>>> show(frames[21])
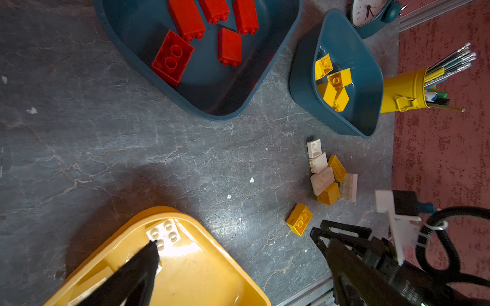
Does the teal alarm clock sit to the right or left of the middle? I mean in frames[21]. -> right
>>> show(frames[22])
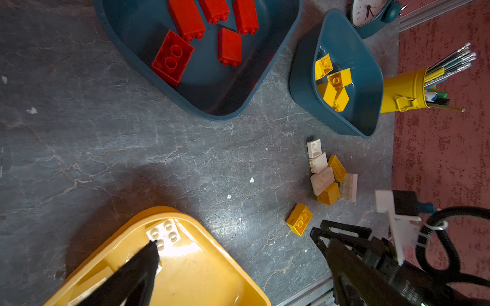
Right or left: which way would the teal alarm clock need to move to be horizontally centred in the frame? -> left
